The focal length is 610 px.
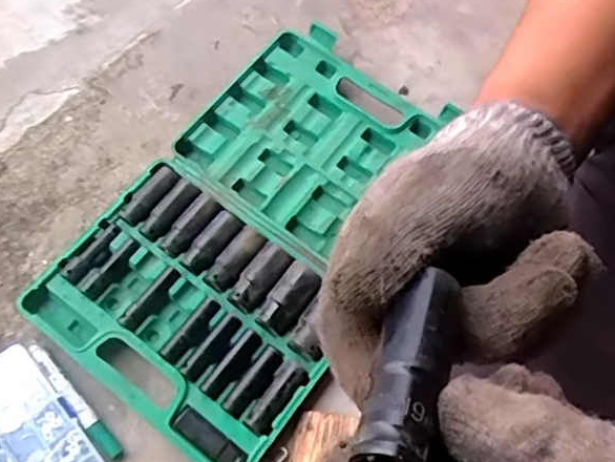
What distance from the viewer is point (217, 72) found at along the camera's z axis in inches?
30.84

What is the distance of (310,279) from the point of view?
2.094 feet

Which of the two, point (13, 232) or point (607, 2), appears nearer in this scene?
point (607, 2)

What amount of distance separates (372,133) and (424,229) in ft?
1.74

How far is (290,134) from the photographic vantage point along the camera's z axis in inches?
28.86

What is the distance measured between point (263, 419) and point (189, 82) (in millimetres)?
423

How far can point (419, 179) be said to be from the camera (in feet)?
0.77

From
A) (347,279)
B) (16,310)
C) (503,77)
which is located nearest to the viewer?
(347,279)

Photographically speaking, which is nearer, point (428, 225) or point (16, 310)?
point (428, 225)

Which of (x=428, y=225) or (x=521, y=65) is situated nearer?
(x=428, y=225)

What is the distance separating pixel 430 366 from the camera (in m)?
0.19

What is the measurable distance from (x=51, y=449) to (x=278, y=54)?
516 millimetres

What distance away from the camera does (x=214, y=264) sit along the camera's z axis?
0.66 m

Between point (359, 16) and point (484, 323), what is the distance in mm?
698

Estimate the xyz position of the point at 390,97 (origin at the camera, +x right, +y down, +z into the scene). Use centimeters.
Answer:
(10.1, -16.3, 74.4)

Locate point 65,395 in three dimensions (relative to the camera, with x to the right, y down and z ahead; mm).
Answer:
(-242, 164, 613)

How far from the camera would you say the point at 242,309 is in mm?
643

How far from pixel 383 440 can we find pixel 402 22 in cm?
75.2

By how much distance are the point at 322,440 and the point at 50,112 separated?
513mm

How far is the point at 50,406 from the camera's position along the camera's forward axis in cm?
61.0

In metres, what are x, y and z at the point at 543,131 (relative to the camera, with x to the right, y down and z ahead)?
(0.105, -0.044, 0.271)

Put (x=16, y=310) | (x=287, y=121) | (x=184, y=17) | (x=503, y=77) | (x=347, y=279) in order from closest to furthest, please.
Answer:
(x=347, y=279) → (x=503, y=77) → (x=16, y=310) → (x=287, y=121) → (x=184, y=17)

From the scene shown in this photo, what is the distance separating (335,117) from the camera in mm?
744
